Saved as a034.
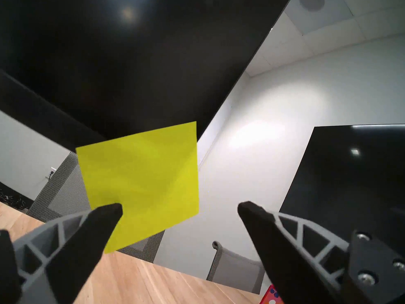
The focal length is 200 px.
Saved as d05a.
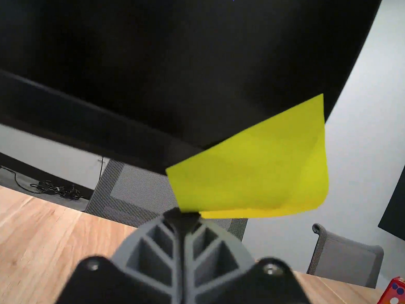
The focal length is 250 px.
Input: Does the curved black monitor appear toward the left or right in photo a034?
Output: left
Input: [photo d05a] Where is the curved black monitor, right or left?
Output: left
